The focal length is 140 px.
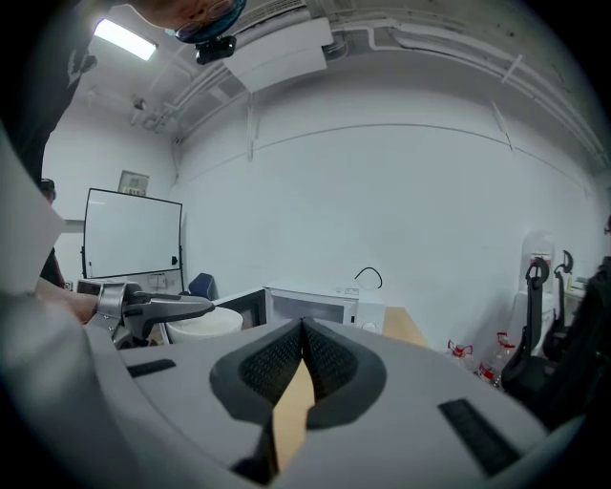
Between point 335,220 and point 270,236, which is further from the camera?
point 270,236

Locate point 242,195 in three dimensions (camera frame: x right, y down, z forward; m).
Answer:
(-0.571, -0.447, 1.222)

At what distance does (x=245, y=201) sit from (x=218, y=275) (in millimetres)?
805

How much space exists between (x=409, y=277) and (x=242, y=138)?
1.928 m

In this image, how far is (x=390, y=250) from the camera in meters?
0.840

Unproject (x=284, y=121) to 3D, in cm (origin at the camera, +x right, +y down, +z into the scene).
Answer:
(-19.9, -113.5, 109.4)

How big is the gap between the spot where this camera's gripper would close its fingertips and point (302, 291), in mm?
377

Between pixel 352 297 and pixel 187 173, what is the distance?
8.144 feet

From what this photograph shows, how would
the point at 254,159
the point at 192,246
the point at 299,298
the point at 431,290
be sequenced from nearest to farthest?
the point at 299,298, the point at 431,290, the point at 254,159, the point at 192,246

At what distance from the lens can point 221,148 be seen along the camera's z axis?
1352mm

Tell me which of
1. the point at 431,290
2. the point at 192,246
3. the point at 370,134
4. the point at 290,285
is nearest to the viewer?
the point at 290,285

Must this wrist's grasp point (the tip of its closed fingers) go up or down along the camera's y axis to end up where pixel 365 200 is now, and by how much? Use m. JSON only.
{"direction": "up", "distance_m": 0.345}

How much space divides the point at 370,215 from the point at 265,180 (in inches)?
34.47

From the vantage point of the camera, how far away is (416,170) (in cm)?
77.0

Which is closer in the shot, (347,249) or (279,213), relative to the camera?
(347,249)

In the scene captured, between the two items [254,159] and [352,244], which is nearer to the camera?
[352,244]

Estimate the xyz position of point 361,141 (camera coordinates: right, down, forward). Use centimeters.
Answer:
(40.8, -74.9, 88.7)

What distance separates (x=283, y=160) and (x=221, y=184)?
2.445ft

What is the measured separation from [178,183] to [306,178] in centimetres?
212.7

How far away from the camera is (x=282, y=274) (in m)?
1.092

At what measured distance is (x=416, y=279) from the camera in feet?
2.564

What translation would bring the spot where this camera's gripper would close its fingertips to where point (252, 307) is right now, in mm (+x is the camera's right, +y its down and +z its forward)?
(-170, 157, 337)

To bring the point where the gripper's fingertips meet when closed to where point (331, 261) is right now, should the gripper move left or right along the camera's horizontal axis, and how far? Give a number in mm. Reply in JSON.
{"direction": "right", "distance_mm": 185}

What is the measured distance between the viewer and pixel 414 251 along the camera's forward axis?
78.9 centimetres

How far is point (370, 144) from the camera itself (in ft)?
2.844

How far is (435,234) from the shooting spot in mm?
740

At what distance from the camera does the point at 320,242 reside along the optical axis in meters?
0.992
